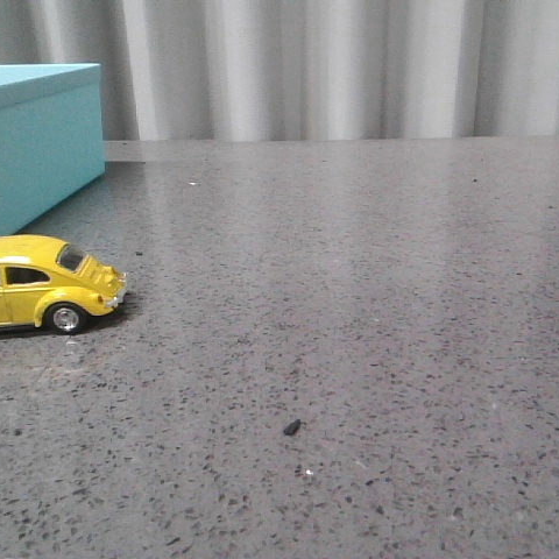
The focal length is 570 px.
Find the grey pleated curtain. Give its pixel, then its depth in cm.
(171, 69), 71.8 cm
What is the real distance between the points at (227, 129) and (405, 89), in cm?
23.9
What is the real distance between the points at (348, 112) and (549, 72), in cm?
24.7
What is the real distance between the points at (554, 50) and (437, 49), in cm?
14.0
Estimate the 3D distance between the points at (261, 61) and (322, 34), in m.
0.09
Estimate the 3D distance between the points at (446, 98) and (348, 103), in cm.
11.9
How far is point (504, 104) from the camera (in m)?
0.75
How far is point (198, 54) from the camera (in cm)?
76.1
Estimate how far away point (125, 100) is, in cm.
81.1
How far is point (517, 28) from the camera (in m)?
0.72
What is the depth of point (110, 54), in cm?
77.8
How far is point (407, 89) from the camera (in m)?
0.74
